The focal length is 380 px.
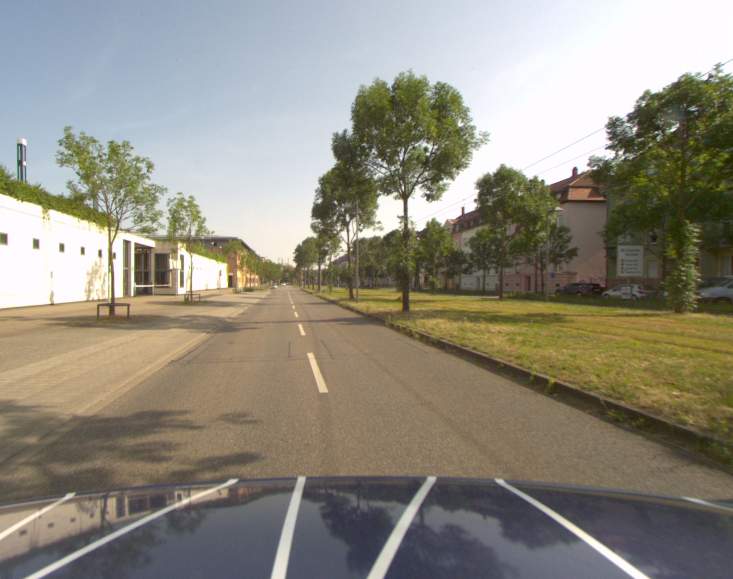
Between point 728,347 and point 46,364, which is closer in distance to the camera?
point 46,364

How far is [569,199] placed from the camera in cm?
5440

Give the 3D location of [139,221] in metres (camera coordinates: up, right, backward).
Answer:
(2.50, -8.38, -12.87)

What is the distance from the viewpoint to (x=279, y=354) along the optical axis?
28.6 feet

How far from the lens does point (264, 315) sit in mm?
19134

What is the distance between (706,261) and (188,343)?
148 ft

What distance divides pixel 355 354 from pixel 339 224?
74.0 feet

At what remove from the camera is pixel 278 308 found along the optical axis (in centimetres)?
2384

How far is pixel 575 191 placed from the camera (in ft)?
182

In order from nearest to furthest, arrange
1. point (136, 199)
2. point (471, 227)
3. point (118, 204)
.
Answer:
point (118, 204) → point (136, 199) → point (471, 227)

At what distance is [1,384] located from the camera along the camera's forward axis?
5.40m

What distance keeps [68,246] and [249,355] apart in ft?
66.2

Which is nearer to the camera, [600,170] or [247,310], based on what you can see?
[600,170]

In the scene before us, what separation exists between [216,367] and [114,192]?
9051 millimetres

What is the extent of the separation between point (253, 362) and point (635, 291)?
36.5 m

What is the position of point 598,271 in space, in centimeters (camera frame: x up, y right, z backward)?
(231, 2918, -5600)

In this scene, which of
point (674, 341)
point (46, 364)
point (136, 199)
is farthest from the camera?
point (136, 199)

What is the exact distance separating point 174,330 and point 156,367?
220 inches

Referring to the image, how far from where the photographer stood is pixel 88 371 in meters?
6.52

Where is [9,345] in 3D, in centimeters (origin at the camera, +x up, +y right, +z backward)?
(-143, -905, -834)

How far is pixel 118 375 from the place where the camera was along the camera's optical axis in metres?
6.34

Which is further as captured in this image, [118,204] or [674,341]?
[118,204]

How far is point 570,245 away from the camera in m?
55.1
